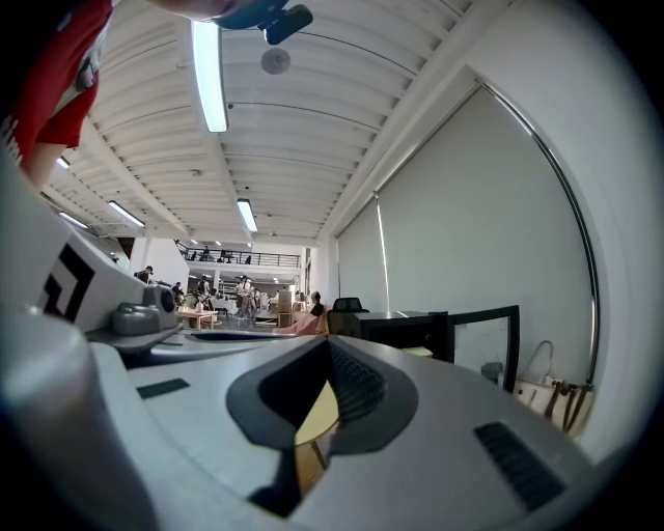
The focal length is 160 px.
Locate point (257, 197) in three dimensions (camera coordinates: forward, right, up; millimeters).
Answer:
(2629, -1334, 1164)

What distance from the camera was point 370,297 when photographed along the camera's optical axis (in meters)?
2.145

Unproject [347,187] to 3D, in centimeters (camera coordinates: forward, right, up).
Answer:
(242.6, 27.8, 120.7)

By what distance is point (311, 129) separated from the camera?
1471mm

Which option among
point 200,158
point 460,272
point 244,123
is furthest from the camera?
point 200,158

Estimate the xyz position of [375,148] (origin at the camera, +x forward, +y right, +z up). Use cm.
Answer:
(159.4, 53.4, 133.0)

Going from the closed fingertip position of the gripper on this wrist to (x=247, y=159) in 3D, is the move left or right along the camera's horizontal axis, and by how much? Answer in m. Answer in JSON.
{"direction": "left", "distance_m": 1.127}

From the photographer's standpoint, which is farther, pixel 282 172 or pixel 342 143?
pixel 282 172

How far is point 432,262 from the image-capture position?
120.6 cm

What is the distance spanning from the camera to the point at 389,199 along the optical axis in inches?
71.44

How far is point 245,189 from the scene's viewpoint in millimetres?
2381

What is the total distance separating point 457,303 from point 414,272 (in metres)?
0.510

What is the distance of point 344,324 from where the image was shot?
69.29 inches

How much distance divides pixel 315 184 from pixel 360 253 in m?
1.359

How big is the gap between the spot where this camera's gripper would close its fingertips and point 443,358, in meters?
0.736

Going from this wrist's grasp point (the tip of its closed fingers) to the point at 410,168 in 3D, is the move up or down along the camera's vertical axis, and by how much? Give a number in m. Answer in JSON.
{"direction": "up", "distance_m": 1.046}

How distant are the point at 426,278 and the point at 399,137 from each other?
1431 mm

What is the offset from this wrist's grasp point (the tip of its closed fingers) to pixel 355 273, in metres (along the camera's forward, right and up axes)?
(2.569, 0.443, -0.167)

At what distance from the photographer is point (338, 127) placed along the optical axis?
1.457 meters

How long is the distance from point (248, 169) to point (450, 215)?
8.359 ft

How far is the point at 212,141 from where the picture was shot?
1268 millimetres

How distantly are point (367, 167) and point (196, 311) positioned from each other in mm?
3870

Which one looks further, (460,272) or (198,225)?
(198,225)

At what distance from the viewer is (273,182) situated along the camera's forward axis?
7.509 feet

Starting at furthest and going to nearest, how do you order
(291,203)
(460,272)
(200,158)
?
(291,203)
(200,158)
(460,272)

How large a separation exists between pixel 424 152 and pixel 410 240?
35.38 inches
